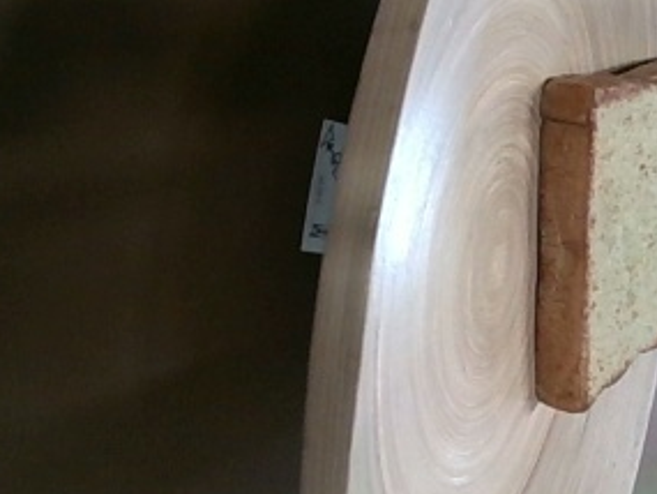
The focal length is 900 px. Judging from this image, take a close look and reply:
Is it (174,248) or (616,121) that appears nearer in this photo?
(174,248)

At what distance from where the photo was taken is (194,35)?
185mm

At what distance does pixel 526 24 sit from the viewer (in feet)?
0.750

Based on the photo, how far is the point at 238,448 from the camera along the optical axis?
227 mm

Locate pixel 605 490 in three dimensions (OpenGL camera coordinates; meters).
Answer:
(0.105, -0.092, -0.333)

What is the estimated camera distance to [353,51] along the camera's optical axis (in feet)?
0.753

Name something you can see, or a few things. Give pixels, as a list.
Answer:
- small white sticker (323,185)

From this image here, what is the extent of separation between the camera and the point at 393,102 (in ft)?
0.440

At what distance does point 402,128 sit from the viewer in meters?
0.134

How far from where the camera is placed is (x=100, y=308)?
0.181 metres

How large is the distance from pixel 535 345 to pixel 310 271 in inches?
3.12

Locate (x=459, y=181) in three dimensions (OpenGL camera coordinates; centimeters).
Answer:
(3.3, 1.6, -21.9)

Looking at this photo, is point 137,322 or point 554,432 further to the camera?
point 554,432

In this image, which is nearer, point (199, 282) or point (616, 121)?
point (199, 282)

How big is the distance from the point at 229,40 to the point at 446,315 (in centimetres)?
8.6

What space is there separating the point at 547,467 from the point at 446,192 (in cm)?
12.2

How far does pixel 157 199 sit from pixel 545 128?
0.381 ft

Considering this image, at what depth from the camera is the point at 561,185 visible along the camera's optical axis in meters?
0.249
